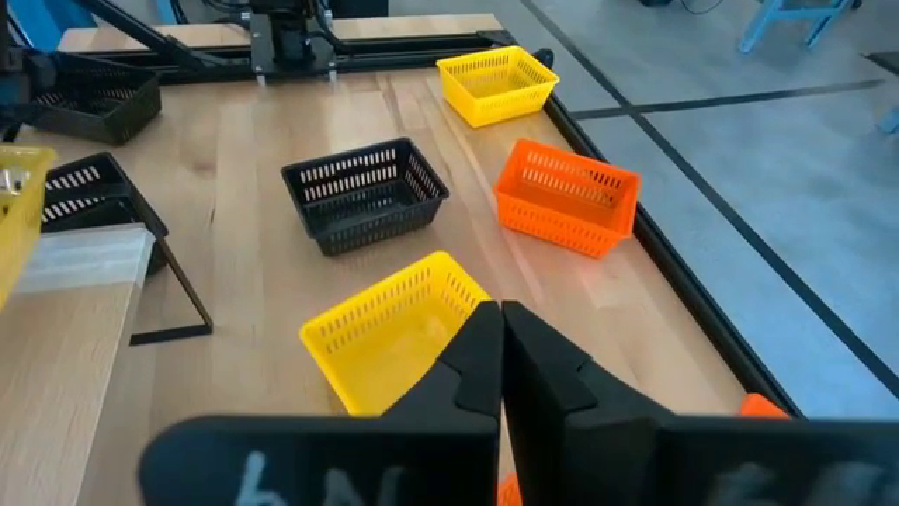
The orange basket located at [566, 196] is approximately 6.4 inches in width.
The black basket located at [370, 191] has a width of 6.5 inches.
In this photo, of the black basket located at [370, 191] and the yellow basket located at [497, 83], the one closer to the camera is the black basket.
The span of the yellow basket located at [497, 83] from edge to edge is 6.9 inches.
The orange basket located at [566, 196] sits 23.2 inches from the camera.
